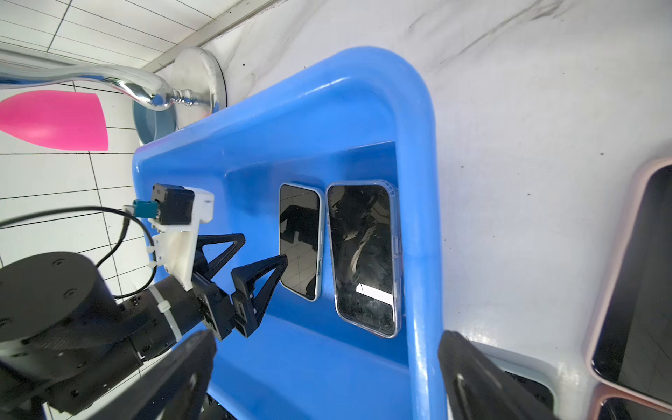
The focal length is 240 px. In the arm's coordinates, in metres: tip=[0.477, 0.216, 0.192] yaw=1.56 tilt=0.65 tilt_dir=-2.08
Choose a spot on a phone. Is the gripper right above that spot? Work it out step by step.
Phone: at (365, 237)
Where the gripper would land: (425, 240)
Error right in the picture ≈ -0.053 m
Error up in the picture ≈ 0.001 m
Picture right, in the arm's axes = (cos(yaw), sin(yaw)) = (cos(1.56), sin(1.56)) = (0.011, 1.000)
Picture up, in the arm's axes = (-sin(yaw), cos(yaw)) = (-1.000, 0.011)
Move = error right * picture right + error up * picture up = -0.053 * (0.011, 1.000) + 0.001 * (-1.000, 0.011) = (-0.002, -0.053) m
Goal = tip + move = (0.477, 0.216) + (-0.002, -0.053) = (0.475, 0.163) m
Distance to move = sqrt((-0.002)^2 + (-0.053)^2) = 0.053 m
Lined up (within 0.02 m)? 0.053 >= 0.02, so no
